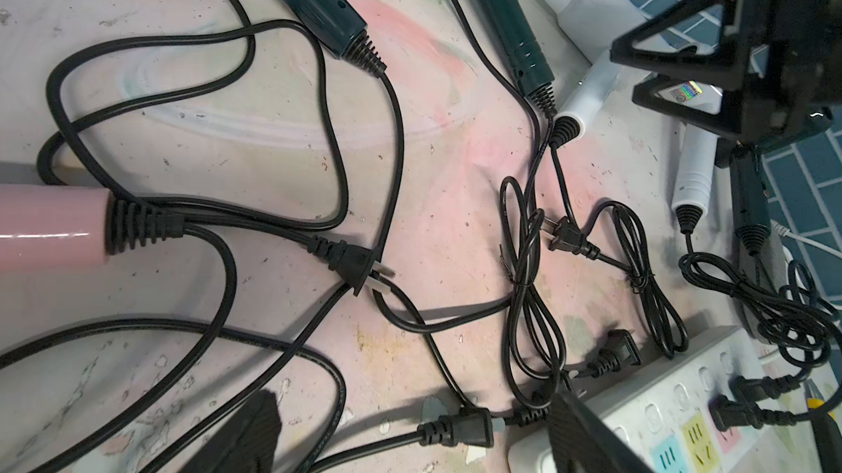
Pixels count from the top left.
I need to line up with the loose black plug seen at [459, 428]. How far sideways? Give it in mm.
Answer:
25 mm to the right
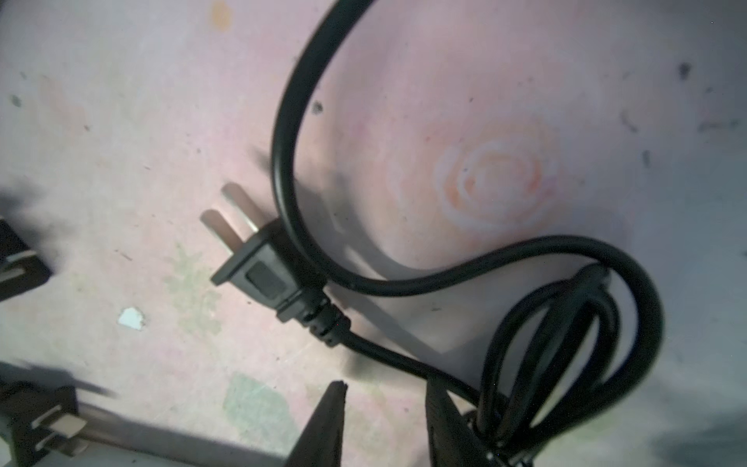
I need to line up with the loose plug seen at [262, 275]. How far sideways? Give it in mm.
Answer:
32 mm to the left
